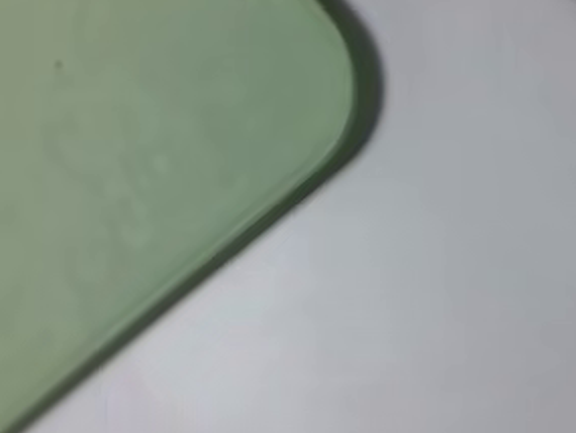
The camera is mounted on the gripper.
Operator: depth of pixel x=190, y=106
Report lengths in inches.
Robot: around 16.7 in
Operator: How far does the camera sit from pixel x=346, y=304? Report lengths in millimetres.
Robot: around 409 mm
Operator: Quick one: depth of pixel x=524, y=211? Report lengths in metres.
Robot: around 0.394 m
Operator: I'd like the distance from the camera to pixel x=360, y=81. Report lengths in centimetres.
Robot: around 41.2 cm
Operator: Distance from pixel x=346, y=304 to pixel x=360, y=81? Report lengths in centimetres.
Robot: around 7.5 cm
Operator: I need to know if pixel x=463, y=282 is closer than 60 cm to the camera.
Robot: yep
